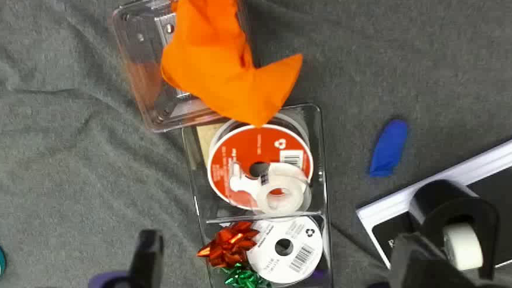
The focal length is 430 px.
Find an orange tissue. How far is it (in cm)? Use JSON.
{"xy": [243, 91], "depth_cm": 36.5}
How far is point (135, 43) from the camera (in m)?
0.433
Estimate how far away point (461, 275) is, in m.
0.128
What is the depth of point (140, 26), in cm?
42.4
